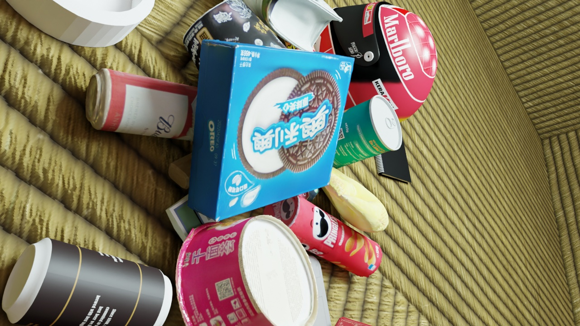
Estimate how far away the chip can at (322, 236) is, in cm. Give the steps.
Opposite edges: (272, 203), (377, 269)
Physical size parallel to the image plane ≈ 20.1 cm
Apparent size = √((377 − 272)² + (269 − 203)²) = 124 px
Focal length ≈ 420 px
Distance = focal length × physical size ÷ apparent size = 420 × 20.1 ÷ 124 = 68.1 cm
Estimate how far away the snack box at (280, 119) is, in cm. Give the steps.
Opposite edges: (217, 40), (217, 221)
Physical size parallel to the image plane ≈ 23.3 cm
Apparent size = 221 − 40 = 181 px
Distance = focal length × physical size ÷ apparent size = 420 × 23.3 ÷ 181 = 54.1 cm
